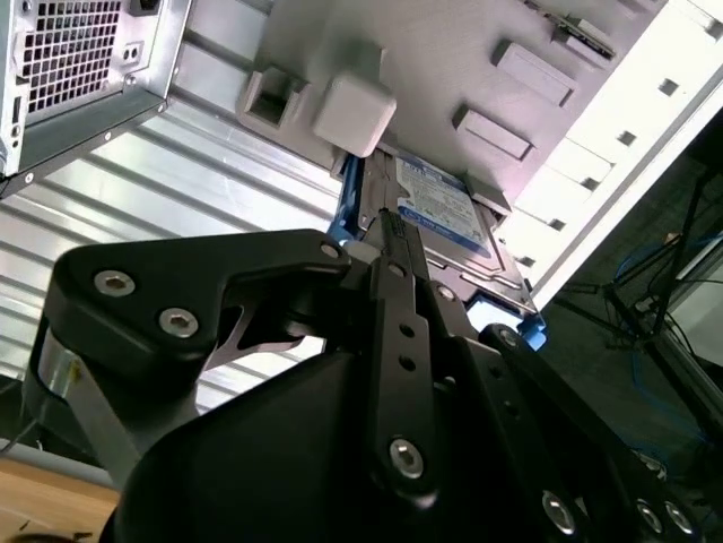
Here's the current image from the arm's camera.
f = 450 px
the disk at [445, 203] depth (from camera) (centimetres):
27.7
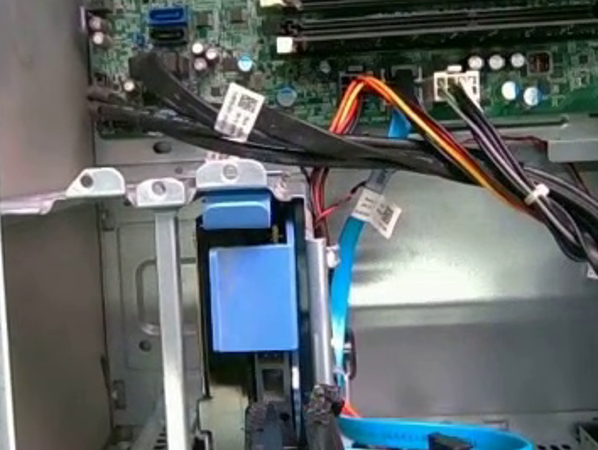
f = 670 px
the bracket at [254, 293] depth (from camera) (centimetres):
16.7
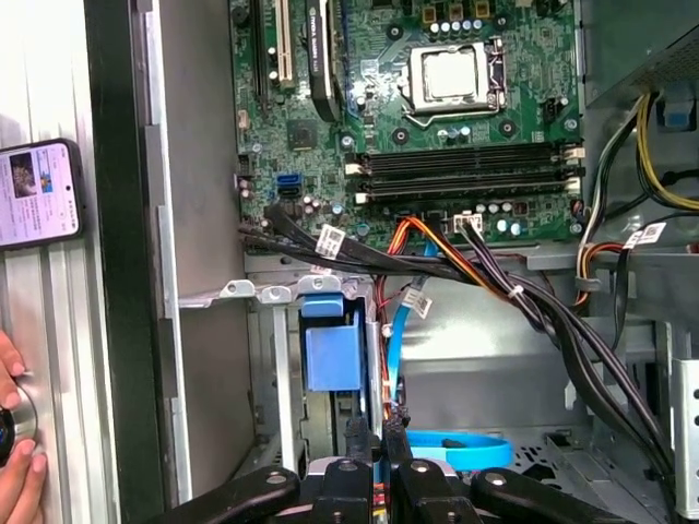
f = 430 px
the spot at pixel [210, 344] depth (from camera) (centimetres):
26.0
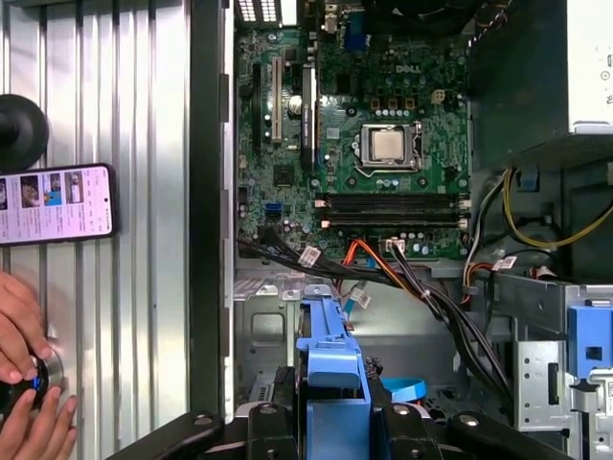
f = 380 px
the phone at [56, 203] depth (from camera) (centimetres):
39.8
